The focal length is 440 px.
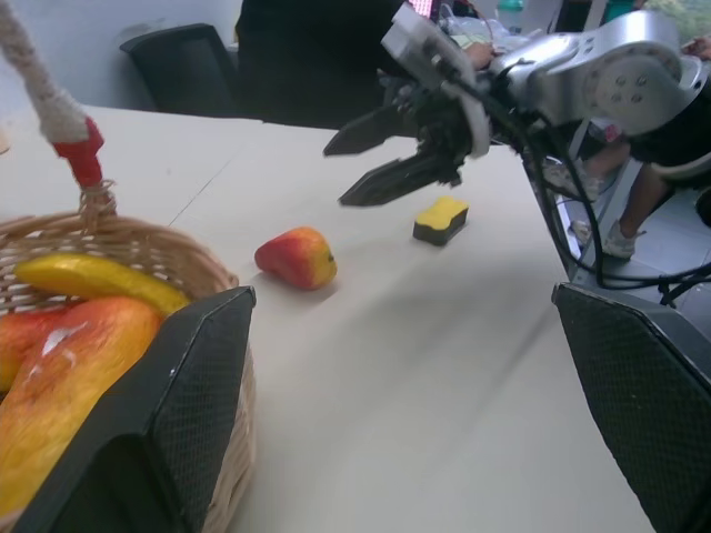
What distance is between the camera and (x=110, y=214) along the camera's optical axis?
26.9 centimetres

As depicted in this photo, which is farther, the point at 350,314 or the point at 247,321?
the point at 350,314

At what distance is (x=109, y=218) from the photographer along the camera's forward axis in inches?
10.61

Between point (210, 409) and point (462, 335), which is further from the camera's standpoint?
point (462, 335)

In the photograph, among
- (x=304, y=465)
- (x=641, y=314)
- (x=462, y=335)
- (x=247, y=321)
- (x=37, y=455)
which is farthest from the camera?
(x=462, y=335)

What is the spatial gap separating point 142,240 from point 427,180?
0.195m

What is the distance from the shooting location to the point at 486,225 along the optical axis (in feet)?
1.565

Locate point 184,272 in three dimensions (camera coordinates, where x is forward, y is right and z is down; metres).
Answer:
(0.277, -0.108, 0.003)

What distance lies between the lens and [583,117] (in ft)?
0.976

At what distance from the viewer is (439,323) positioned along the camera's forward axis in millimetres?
348

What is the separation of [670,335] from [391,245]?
36.7 centimetres

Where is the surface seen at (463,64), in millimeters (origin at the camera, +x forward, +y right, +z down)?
(269, 67, -126)

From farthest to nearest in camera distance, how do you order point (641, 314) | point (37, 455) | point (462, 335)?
point (462, 335), point (37, 455), point (641, 314)

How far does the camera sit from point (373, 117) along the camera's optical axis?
0.339 metres

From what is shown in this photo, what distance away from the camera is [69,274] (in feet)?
0.879

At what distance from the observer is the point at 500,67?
0.994 ft

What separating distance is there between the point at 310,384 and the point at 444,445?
94 millimetres

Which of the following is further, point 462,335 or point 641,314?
point 462,335

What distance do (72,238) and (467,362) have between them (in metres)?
0.277

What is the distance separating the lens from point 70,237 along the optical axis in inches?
10.71

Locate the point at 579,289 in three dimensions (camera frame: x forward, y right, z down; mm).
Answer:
(91, 47, 4)

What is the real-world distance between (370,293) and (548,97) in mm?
197

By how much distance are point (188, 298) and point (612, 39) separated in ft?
1.035
